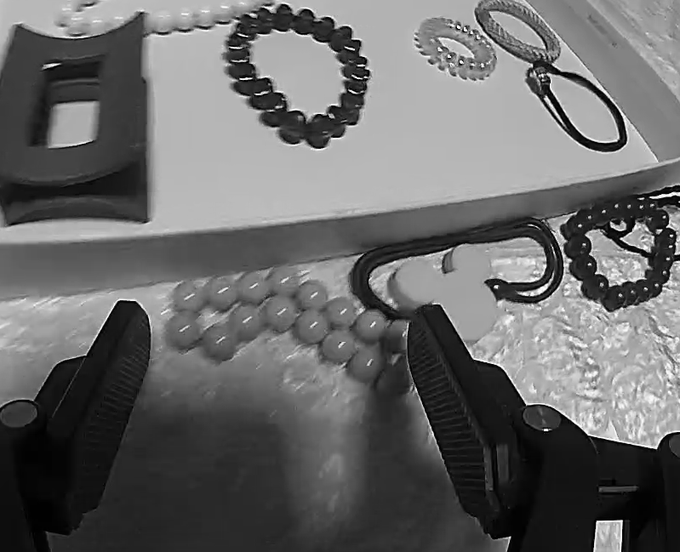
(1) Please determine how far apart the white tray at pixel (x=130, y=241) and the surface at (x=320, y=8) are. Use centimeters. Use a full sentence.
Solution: The estimated distance from the surface at (x=320, y=8) to the white tray at pixel (x=130, y=241) is 17.3 cm.
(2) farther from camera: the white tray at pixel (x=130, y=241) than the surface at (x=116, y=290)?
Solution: no
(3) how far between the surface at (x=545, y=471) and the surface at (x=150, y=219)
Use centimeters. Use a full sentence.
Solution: distance from the surface at (x=545, y=471) to the surface at (x=150, y=219) is roughly 12.6 cm
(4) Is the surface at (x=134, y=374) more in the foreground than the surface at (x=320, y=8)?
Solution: yes
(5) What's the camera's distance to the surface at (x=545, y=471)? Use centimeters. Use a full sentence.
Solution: The camera's distance to the surface at (x=545, y=471) comes out to 7.2 cm.
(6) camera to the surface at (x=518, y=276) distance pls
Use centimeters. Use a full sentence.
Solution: The surface at (x=518, y=276) appears at a camera distance of 18.0 cm.
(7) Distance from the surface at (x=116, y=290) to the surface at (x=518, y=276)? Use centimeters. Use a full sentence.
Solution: The direct distance between the surface at (x=518, y=276) and the surface at (x=116, y=290) works out to 13.3 cm.
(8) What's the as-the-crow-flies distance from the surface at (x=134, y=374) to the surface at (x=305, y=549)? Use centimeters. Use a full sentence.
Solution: distance from the surface at (x=134, y=374) to the surface at (x=305, y=549) is roughly 6.0 cm
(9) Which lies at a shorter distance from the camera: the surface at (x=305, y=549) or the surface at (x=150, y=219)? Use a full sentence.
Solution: In the comparison between the surface at (x=305, y=549) and the surface at (x=150, y=219), the closer to the camera is the surface at (x=305, y=549).
